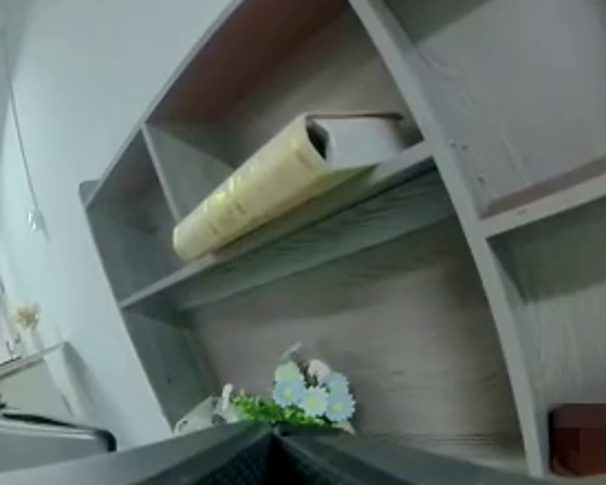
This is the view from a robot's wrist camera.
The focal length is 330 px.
1. Check whether the distance from the camera to the surface at (377, 40) exceeds 40 centimeters. Write 1 for yes and 0 for no.
0
2. Given the surface at (84, 314) and the surface at (133, 54), return the one closer to the camera.
Between the surface at (84, 314) and the surface at (133, 54), the lens is nearest to the surface at (133, 54).
3. Is the surface at (254, 62) or is the surface at (128, 305) the farther one from the camera?
Measured from the camera, the farther of the surface at (254, 62) and the surface at (128, 305) is the surface at (128, 305).
4. Is the surface at (375, 153) nearer to the camera than the surface at (406, 371), or the other way round?
Of the surface at (406, 371) and the surface at (375, 153), the one in front from the camera's view is the surface at (375, 153).
5. Straight-line distance, the surface at (375, 153) to the surface at (128, 305)?
The distance separating the surface at (375, 153) and the surface at (128, 305) is roughly 53.6 centimeters.
